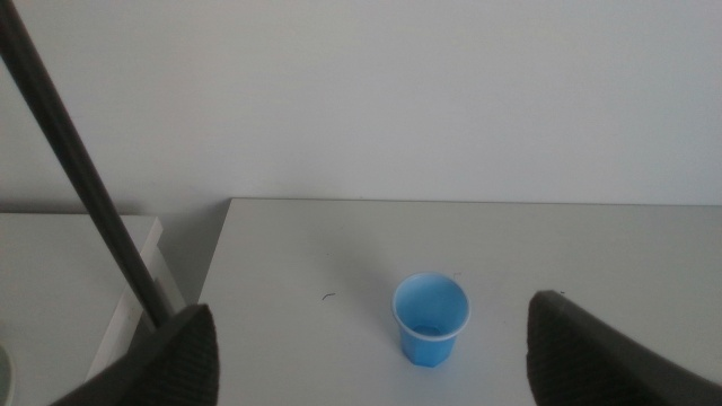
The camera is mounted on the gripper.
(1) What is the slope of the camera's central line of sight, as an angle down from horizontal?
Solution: About 45 degrees.
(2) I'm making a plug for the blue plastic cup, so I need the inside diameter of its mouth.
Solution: About 0.06 metres.
